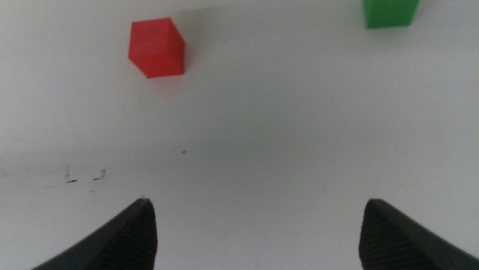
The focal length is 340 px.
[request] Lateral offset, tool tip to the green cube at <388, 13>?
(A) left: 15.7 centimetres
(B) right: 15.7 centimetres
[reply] (B)
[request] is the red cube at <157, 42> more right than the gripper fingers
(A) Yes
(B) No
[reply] (B)
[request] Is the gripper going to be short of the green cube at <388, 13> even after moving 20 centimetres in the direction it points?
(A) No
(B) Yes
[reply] (B)
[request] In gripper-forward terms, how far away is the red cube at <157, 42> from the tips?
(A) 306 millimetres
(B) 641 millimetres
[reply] (A)
